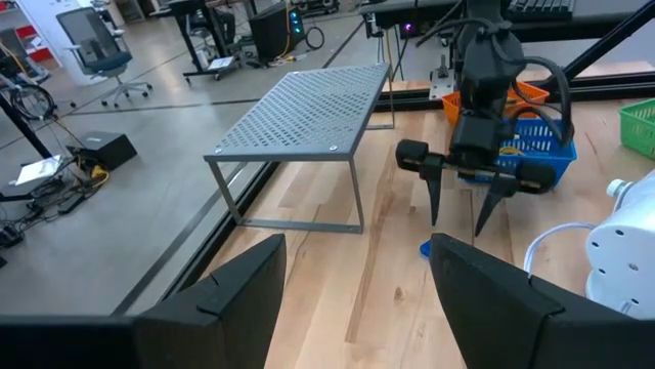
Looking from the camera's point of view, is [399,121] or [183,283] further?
[399,121]

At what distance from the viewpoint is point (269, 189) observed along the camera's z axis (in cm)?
60.5

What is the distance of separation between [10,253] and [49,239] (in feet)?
0.770

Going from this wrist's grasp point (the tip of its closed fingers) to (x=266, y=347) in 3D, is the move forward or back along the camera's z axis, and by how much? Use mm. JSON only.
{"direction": "back", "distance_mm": 23}

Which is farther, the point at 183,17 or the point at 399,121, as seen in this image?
the point at 183,17

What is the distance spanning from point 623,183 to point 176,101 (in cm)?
428.6

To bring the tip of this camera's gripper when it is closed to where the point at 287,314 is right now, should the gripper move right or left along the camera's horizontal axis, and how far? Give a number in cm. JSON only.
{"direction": "left", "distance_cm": 6.1}

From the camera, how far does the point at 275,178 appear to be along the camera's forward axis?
62.9 centimetres

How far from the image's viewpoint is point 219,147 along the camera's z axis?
1.548 ft

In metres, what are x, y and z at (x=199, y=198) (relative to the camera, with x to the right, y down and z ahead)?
(-0.879, 0.073, 2.214)

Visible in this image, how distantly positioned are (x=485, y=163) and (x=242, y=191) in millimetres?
388

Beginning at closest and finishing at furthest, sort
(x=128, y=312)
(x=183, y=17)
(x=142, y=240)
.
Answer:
(x=128, y=312) → (x=142, y=240) → (x=183, y=17)

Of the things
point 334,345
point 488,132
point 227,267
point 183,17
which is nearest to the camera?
point 227,267

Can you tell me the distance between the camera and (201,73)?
14.098ft

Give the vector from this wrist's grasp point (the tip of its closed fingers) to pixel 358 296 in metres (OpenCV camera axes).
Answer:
(0.023, 0.110, 0.281)

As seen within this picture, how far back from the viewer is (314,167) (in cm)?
63.2

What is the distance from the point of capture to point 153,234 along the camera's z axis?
6.600 ft

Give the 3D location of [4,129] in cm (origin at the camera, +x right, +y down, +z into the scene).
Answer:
(-368.7, -65.3, 371.5)

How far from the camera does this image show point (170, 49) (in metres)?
5.413

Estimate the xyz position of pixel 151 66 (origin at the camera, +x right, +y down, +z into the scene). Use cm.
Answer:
(-281.0, -190.8, 517.4)

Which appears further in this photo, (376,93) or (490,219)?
(376,93)

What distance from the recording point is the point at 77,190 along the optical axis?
8.517ft

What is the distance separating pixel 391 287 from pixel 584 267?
0.700 feet

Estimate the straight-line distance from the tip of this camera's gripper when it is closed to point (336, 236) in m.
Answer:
0.372

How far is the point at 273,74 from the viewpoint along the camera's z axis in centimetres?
395.4

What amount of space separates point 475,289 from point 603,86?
76.8 centimetres

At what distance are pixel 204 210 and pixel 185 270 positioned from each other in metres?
1.747
